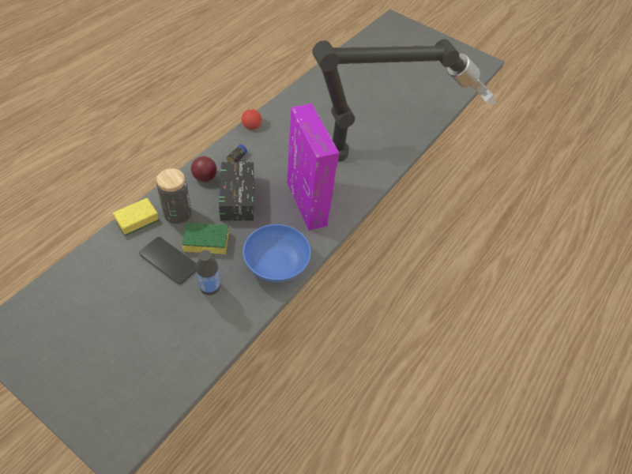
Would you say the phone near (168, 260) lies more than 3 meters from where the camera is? no
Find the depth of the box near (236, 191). 1.43 meters
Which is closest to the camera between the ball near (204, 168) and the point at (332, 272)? the ball near (204, 168)
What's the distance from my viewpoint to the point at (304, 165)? 1.34 meters
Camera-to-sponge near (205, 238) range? 1.37 meters
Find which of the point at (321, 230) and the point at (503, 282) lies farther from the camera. the point at (503, 282)
